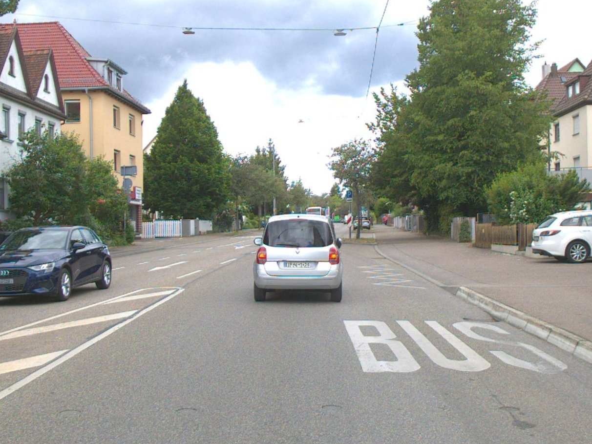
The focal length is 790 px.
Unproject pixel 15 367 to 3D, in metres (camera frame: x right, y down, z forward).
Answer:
(-2.88, 1.42, 8.19)

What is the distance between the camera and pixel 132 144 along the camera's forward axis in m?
56.1

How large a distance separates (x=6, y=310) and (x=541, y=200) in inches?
782

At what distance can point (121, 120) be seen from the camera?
53.7 m

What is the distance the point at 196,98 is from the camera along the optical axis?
71267mm

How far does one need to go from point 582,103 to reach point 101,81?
31.3 meters

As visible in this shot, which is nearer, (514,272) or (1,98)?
(514,272)

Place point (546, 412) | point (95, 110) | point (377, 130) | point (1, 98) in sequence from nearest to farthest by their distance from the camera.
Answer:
point (546, 412) < point (1, 98) < point (377, 130) < point (95, 110)

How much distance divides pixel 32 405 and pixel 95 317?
6.11 meters

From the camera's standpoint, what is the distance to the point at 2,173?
3538cm

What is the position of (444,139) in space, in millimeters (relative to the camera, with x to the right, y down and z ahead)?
(7732, -4095, 40961)

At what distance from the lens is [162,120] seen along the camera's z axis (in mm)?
67110

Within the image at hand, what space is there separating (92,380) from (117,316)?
504 centimetres

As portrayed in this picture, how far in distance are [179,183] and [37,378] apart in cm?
5718

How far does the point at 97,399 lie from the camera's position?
6.69m

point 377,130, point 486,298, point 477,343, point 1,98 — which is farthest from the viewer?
point 377,130

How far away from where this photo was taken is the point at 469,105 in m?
42.8

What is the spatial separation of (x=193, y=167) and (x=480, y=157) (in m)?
30.8

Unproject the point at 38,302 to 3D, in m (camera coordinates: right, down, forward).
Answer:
(-5.12, 1.52, 15.84)

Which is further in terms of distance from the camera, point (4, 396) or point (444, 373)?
point (444, 373)

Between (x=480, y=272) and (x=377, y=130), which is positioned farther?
(x=377, y=130)

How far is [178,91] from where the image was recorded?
67071 mm

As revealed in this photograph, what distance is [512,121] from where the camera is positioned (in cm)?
3879
